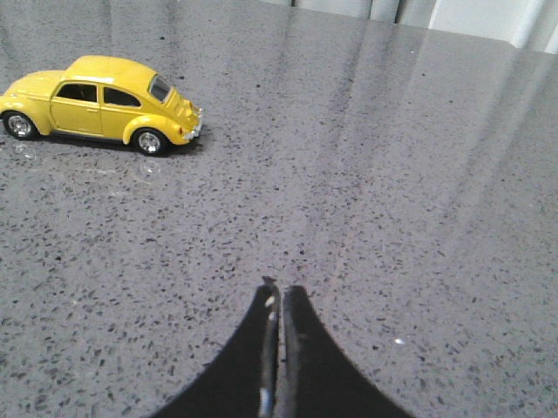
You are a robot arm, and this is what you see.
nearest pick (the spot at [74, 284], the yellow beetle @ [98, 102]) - the spot at [74, 284]
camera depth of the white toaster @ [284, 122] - white toaster not found
